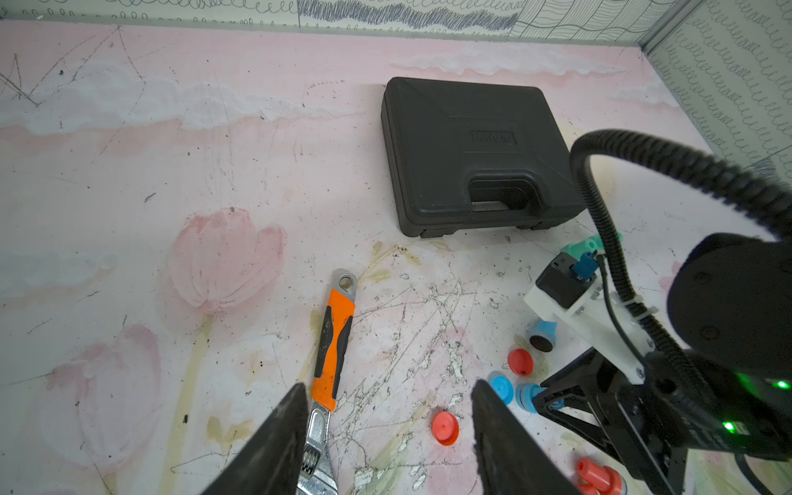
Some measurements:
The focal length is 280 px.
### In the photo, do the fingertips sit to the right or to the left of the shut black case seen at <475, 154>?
left

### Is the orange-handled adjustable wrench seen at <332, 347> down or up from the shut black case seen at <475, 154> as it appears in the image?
down

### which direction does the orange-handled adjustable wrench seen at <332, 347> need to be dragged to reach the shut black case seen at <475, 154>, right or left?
right

